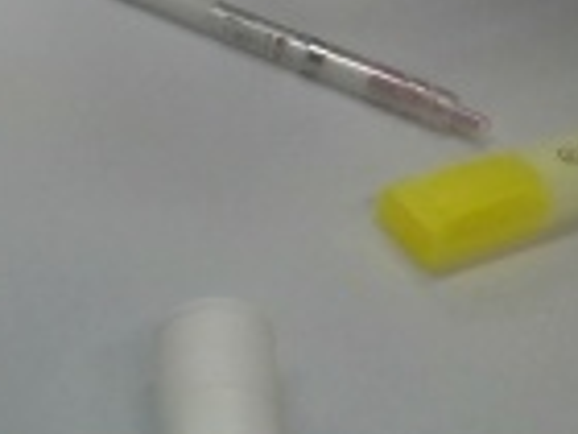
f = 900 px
1. What's the distance to the surface at (270, 386) from the camera position?
Options: 27.0 cm | 42.5 cm | 17.1 cm
17.1 cm
2. the surface at (505, 423) further from lens than the surface at (315, 229)
Options: No | Yes
No
3. Would the surface at (63, 59) be farther from the viewpoint than the surface at (142, 188)?
Options: Yes | No
Yes
4. How long would a straight line from the surface at (63, 59) to the surface at (315, 229) be?
Options: 10.0 cm | 17.0 cm
10.0 cm
5. Checking: how far is the surface at (154, 171) from my camera right now?
Options: 85.3 cm | 45.6 cm | 24.4 cm | 13.0 cm
24.4 cm
6. Camera distance of the surface at (419, 341)?
Options: 144.9 cm | 77.1 cm | 21.8 cm | 41.0 cm
21.8 cm
